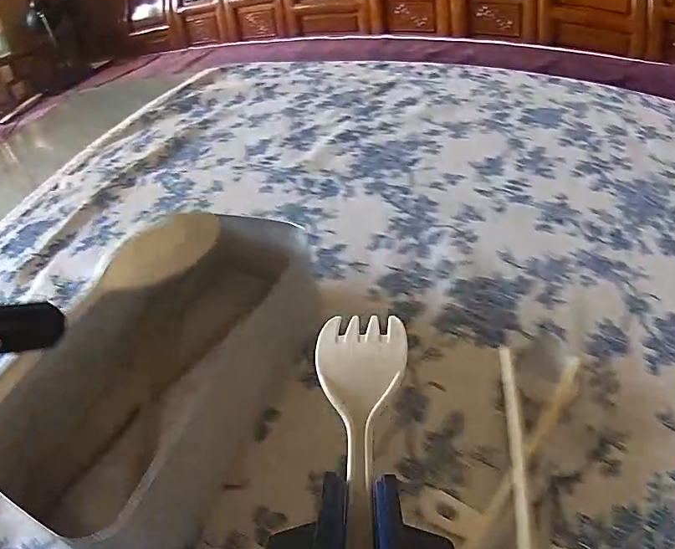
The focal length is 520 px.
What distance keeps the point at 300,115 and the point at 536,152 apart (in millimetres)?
266

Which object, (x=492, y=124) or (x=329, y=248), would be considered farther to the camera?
(x=492, y=124)

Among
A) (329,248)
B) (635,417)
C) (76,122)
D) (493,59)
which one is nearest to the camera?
(635,417)

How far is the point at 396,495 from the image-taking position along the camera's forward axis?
0.10m

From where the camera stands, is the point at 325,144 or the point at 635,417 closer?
the point at 635,417

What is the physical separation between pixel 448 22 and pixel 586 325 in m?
1.16

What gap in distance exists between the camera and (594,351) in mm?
263

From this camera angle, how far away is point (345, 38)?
1281 mm

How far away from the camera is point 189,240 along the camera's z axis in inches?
13.08

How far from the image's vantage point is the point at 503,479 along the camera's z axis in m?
0.21

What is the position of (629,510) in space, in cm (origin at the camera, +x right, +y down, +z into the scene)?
(13.4, 10.3, 18.9)

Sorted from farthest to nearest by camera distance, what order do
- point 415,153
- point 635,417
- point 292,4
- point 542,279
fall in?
point 292,4, point 415,153, point 542,279, point 635,417

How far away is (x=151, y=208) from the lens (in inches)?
18.37

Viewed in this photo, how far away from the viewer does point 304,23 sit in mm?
1390

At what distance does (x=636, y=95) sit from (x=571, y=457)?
531 mm

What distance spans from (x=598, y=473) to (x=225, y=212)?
347mm

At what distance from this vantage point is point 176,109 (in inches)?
27.03

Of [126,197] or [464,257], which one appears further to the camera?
[126,197]

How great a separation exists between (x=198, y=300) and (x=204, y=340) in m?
0.04

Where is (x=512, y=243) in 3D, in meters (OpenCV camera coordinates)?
(0.121, -0.024, 0.345)

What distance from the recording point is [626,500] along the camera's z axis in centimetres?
19.3

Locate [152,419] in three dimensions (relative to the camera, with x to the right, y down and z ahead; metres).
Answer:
(-0.107, 0.080, 0.274)

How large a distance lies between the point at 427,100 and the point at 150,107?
0.42 m
